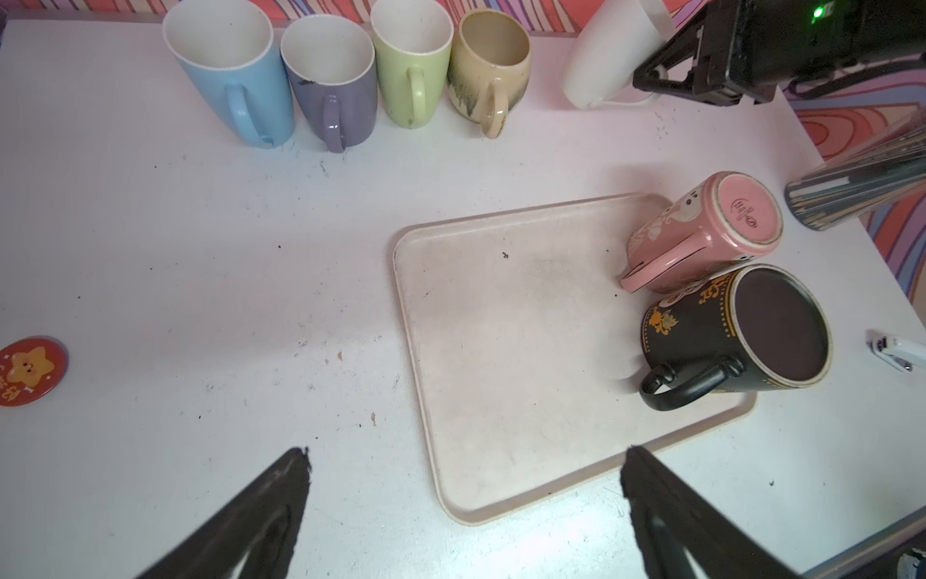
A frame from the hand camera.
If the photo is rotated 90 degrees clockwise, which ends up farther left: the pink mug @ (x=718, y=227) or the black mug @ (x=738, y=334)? the black mug
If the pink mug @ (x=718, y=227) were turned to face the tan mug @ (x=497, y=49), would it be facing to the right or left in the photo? left
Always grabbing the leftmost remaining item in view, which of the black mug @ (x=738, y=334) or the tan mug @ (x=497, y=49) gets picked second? the black mug
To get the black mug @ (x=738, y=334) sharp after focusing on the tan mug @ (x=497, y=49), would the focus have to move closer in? yes
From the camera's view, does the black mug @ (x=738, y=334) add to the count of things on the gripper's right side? yes
